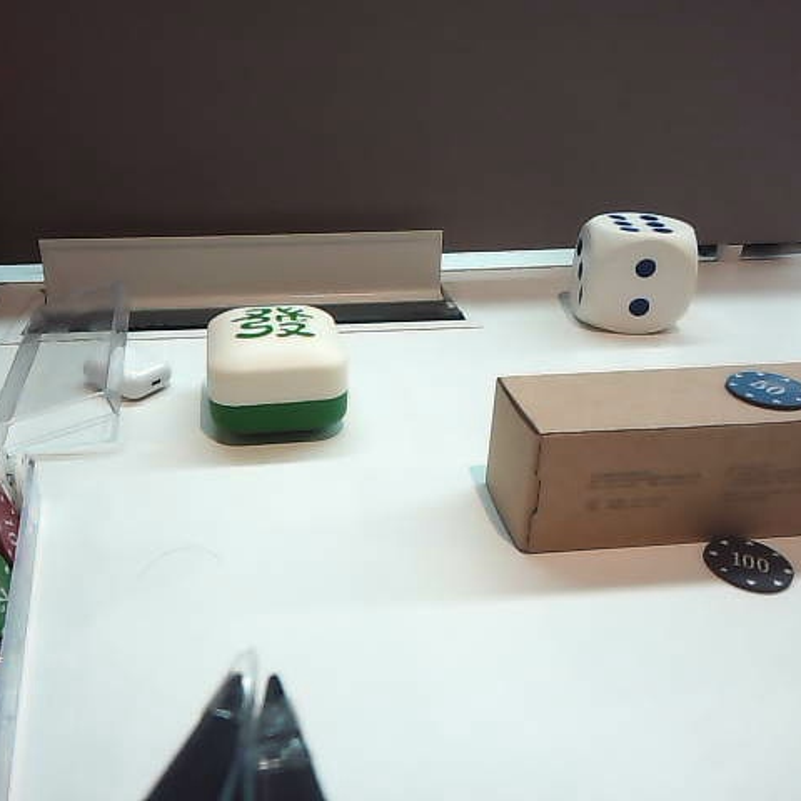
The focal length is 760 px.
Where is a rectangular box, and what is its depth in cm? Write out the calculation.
Location: (659, 469)
Endpoints: (662, 370), (670, 545)
Apparent size = √((670 − 662)² + (545 − 370)²) = 175 px
Actual size ≈ 9.1 cm
Distance = focal length × actual size / apparent size = 760 × 9.1 / 175 = 39.5 cm
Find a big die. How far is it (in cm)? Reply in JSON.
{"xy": [636, 269], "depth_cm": 60.2}
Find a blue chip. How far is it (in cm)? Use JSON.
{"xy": [766, 389], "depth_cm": 37.8}
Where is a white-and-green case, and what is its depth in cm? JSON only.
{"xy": [276, 369], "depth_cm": 45.0}
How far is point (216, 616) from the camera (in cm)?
33.9
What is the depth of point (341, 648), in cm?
32.1
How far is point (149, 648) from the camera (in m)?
0.323
